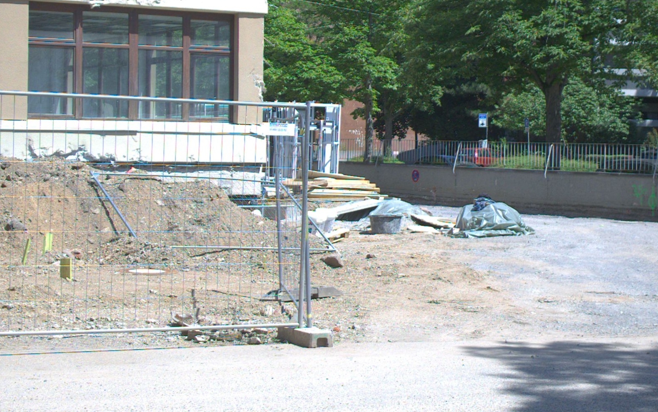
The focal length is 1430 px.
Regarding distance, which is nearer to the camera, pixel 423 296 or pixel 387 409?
pixel 387 409

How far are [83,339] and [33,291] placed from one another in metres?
2.76

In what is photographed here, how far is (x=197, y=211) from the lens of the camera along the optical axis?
69.5 ft

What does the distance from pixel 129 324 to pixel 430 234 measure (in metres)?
14.8

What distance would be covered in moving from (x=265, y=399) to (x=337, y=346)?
242 cm

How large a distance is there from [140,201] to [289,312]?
692cm

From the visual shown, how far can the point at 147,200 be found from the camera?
20837 mm

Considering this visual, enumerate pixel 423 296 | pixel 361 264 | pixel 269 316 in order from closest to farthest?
1. pixel 269 316
2. pixel 423 296
3. pixel 361 264

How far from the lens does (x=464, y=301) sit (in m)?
15.5

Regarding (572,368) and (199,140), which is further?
(199,140)

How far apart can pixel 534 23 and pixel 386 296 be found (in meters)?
26.5

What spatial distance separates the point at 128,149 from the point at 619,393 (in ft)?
75.6

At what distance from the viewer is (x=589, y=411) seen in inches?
359

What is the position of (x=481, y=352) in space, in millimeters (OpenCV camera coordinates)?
(1246, 1195, 11722)

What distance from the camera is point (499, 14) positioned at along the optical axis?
137 feet

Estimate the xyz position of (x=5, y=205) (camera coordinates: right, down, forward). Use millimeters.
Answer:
(-4487, -6, 19734)

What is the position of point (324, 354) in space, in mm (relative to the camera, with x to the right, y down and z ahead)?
(-34, 1180, 11424)

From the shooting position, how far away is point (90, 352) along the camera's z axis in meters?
11.1

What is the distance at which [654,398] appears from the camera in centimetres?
965

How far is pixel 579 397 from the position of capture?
9.61 m

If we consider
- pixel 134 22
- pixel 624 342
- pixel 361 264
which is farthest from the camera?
pixel 134 22

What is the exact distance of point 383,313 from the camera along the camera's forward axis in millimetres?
14203
